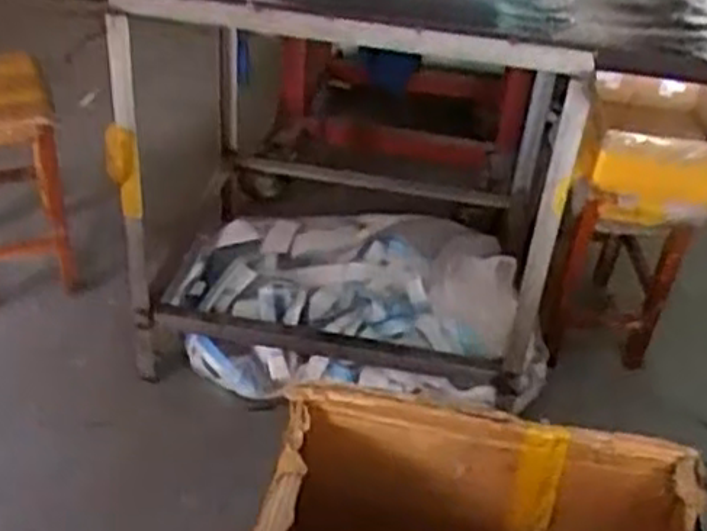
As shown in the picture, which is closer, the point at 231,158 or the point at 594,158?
the point at 594,158

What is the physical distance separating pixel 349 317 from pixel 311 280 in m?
0.12

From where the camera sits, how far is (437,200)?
6.952ft

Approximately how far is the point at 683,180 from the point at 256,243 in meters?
0.81

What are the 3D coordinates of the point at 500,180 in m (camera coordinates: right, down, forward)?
(0.339, -0.197, 2.148)

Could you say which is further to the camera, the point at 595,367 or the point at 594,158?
the point at 595,367

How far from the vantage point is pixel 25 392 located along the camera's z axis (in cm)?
184.6

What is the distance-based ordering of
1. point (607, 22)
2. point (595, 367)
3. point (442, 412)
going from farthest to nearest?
1. point (595, 367)
2. point (607, 22)
3. point (442, 412)

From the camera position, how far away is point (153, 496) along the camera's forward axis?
1635 millimetres

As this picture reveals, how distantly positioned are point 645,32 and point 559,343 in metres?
0.71

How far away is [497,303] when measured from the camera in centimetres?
166.9

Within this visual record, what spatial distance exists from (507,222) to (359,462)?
1186 millimetres

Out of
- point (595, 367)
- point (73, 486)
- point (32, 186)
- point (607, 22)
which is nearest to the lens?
point (607, 22)

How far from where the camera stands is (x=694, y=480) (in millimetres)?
930

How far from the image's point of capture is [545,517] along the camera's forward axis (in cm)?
102.3

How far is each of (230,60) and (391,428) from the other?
1.36 metres

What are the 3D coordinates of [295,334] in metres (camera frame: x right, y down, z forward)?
(-0.108, 0.129, 1.721)

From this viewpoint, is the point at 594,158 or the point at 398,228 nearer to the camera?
the point at 594,158

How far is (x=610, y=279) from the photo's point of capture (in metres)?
2.15

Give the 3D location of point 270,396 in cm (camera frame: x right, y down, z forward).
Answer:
(-15.8, 25.0, 176.0)

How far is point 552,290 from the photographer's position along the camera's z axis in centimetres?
186.3

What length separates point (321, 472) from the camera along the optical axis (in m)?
1.04

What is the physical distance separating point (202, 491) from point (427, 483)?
73.8cm
